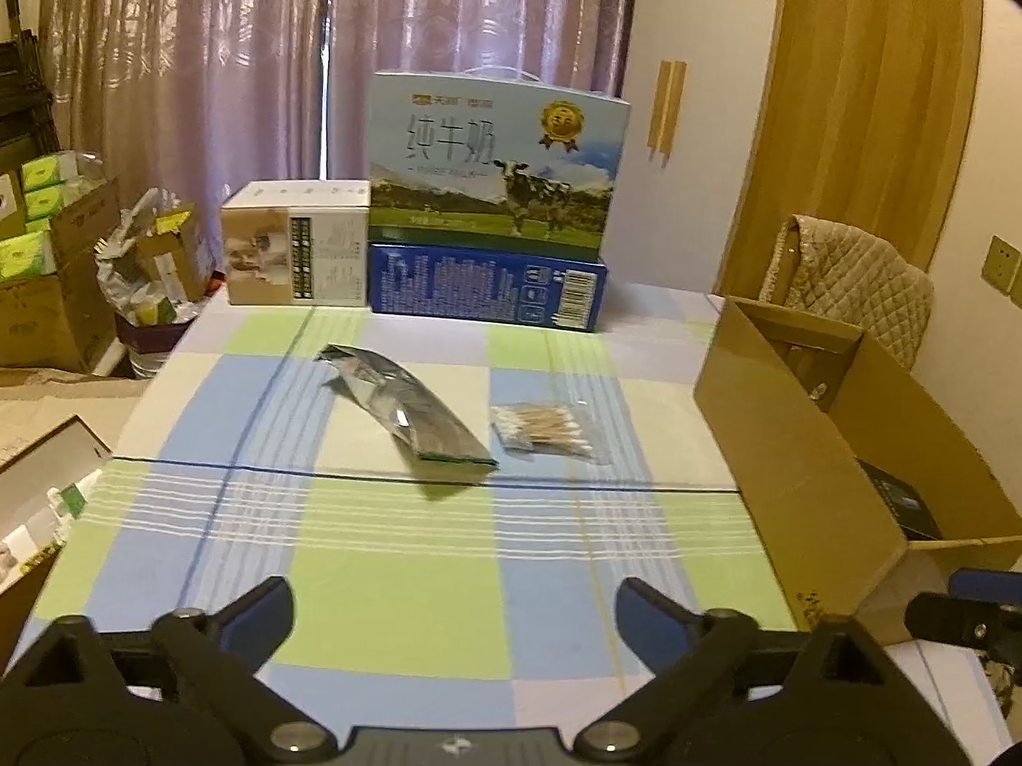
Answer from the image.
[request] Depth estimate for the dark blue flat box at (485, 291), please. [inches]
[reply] about 24.1 inches
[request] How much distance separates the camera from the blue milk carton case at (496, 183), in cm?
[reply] about 53.0 centimeters
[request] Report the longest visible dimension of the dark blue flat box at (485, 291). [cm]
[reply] about 28.3 centimeters
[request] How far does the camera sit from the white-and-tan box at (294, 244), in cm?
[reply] about 57.6 centimeters
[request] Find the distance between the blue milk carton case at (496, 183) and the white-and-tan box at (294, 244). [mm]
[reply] about 244 millimeters
